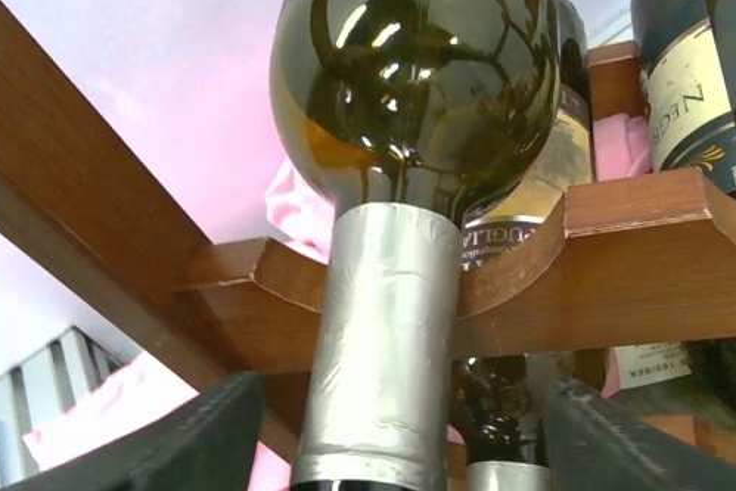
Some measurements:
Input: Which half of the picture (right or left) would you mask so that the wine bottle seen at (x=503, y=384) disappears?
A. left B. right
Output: B
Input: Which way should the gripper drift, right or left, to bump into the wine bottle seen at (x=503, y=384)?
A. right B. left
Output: A
